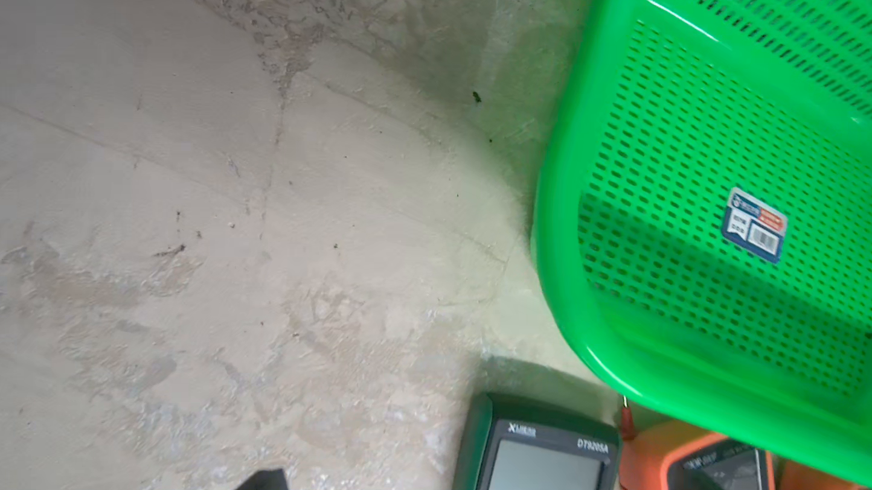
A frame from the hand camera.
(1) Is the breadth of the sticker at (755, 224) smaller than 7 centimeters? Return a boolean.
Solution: True
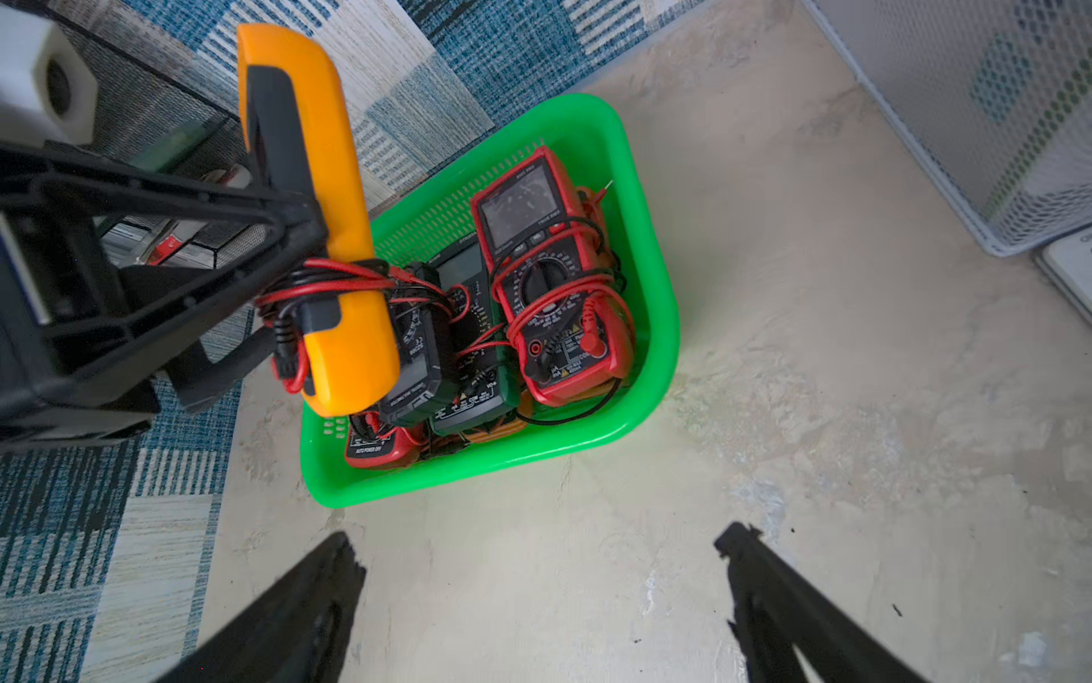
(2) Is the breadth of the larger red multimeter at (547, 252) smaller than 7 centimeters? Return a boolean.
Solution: False
